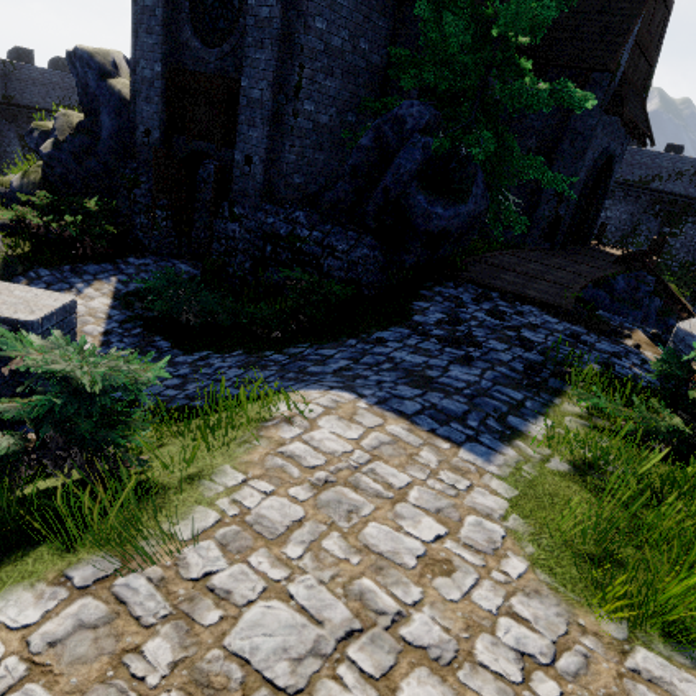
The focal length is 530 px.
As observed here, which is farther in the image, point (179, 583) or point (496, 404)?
point (496, 404)

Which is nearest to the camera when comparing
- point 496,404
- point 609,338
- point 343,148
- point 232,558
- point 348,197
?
point 232,558

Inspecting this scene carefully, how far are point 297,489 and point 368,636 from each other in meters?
1.30

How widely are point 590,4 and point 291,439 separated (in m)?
21.6

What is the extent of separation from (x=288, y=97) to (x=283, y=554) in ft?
36.4

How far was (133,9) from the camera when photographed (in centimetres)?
1437

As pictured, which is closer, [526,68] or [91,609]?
[91,609]

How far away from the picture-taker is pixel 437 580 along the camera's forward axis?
10.4 feet

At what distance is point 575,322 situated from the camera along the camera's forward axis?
10.6 metres

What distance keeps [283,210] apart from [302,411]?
850cm

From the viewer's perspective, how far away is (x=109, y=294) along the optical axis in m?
12.0

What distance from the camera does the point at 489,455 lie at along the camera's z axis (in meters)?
4.81

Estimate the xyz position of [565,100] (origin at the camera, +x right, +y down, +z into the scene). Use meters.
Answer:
(4.49, -5.00, 11.57)

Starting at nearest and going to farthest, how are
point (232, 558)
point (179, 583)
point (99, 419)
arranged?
point (179, 583), point (232, 558), point (99, 419)

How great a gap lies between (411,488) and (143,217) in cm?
1317

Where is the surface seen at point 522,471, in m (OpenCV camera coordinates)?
(1.59, 1.15, 4.67)

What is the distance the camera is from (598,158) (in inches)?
828

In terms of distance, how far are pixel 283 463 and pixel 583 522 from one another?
7.62 ft

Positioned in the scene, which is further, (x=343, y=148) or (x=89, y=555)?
(x=343, y=148)

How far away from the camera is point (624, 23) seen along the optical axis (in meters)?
18.9

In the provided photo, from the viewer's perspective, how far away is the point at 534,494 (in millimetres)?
4341

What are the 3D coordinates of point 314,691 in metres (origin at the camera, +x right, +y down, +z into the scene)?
(-0.16, 1.64, 2.32)

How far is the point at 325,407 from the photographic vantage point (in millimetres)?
5053
